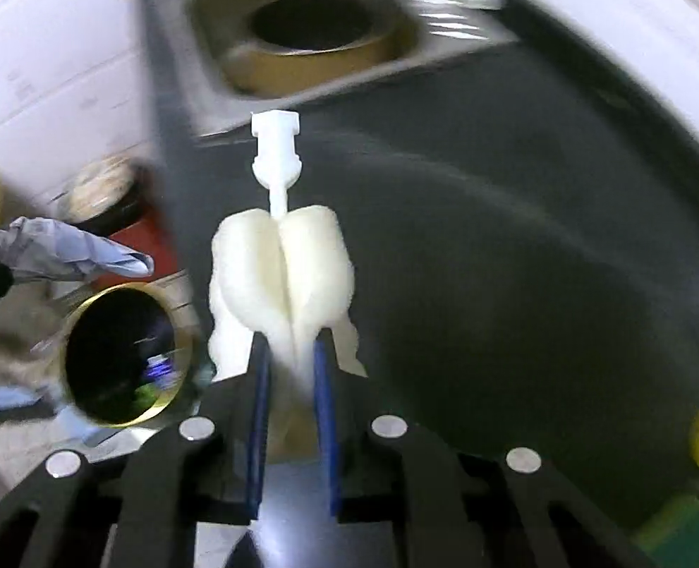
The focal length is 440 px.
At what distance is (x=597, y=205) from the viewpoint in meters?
0.352

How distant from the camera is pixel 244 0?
640 mm

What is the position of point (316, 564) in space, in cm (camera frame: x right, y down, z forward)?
(-1.5, 18.7, 24.5)

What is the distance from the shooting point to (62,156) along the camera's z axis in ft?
3.312

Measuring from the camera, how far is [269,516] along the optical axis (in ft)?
0.859

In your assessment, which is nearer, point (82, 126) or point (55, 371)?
point (82, 126)

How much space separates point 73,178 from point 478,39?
46.36 inches

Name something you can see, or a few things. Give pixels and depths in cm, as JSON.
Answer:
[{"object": "tabletop", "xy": [536, 271], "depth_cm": 32.9}, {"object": "sink", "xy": [431, 10], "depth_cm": 50.9}, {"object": "wrapper", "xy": [64, 253], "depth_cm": 17.5}, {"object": "round gold-rimmed bin", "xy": [127, 349], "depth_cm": 77.9}]

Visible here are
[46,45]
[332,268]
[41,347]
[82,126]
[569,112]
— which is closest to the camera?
[332,268]

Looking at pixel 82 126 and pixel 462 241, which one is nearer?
pixel 462 241

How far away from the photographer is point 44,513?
0.165 ft

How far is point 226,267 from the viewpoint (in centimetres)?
12.4

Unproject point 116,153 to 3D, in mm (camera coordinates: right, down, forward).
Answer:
(-674, -374, 1096)

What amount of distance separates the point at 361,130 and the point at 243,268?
1.082 ft

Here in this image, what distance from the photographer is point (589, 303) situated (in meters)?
0.312

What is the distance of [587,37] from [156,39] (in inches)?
24.54

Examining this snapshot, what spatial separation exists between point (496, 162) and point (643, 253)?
165 millimetres

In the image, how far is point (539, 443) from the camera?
270 mm
